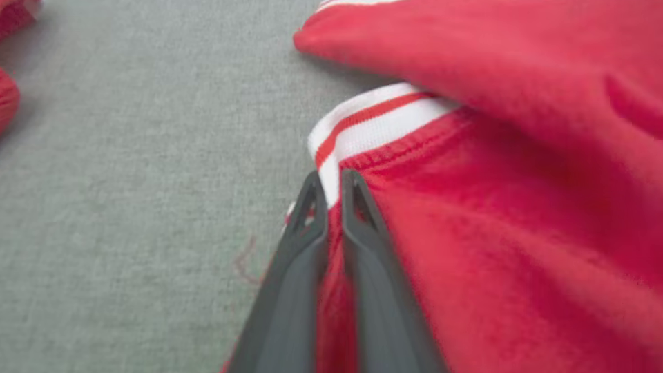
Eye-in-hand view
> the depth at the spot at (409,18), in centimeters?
12.8 cm from the camera.
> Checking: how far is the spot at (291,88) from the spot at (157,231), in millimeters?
76 mm or so.
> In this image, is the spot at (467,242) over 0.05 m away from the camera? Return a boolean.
true
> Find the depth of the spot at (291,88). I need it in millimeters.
It's roughly 143 mm from the lens.
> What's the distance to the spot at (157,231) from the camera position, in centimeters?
Maybe 11.6 cm.
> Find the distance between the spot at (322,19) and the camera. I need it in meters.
Approximately 0.147 m.
